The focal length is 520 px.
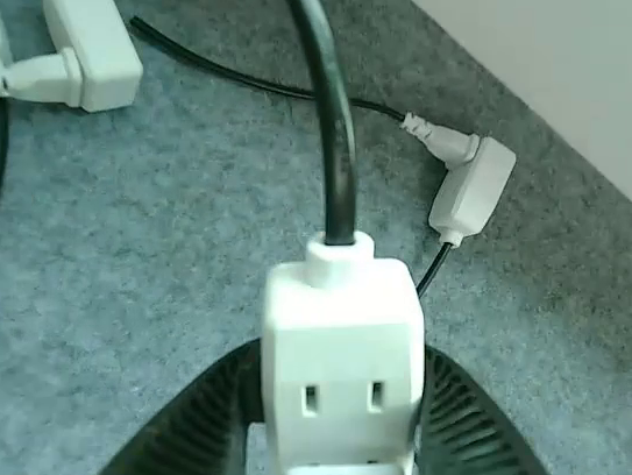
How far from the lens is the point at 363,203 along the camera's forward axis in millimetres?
260

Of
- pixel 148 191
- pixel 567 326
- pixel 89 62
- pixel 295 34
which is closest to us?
pixel 89 62

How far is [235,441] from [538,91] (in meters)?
0.264

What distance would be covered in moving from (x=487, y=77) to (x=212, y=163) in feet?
0.544

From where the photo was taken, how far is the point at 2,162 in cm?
20.6

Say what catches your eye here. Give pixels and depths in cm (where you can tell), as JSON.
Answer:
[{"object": "white plug", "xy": [468, 191], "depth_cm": 24.9}, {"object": "outlet socket", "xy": [339, 309]}]

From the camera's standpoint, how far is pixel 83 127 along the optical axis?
22.0 cm

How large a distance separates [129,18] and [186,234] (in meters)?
0.096

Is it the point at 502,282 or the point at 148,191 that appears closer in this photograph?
the point at 148,191

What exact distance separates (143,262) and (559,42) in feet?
0.722

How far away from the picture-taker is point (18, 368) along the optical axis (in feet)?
0.653

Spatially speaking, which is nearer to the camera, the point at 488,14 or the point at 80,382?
the point at 80,382

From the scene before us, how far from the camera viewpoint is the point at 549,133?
308 mm

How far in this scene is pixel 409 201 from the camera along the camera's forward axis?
0.883 feet

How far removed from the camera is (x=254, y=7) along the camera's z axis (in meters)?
0.255

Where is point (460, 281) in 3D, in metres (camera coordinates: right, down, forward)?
(0.076, 0.023, 0.273)

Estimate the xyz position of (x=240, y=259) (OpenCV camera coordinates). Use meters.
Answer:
(-0.033, 0.010, 0.235)

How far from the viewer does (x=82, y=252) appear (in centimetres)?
21.2
